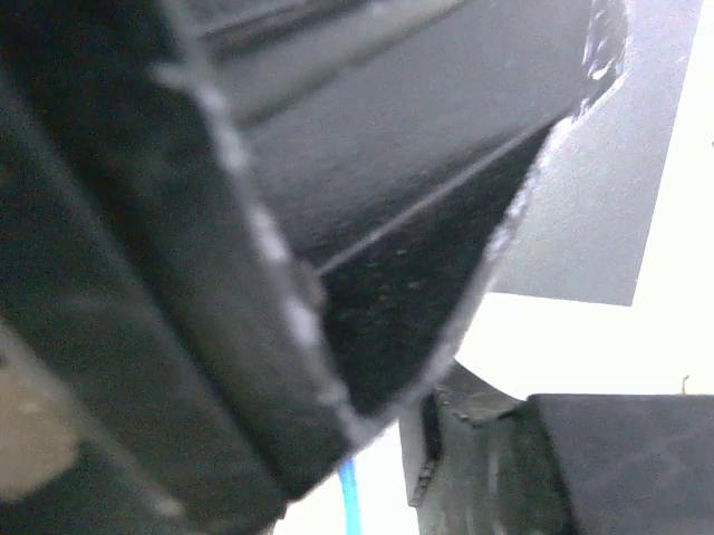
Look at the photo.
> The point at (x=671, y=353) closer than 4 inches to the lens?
Nope.
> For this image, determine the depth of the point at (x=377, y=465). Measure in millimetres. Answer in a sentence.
The estimated depth of the point at (x=377, y=465) from the camera is 165 millimetres.
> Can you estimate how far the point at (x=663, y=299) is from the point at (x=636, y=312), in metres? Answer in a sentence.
The distance separating the point at (x=636, y=312) and the point at (x=663, y=299) is roughly 0.010 metres.
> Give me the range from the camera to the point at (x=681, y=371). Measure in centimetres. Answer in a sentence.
From where the picture was taken, the point at (x=681, y=371) is about 15.4 centimetres away.
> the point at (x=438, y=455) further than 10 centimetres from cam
Nope.
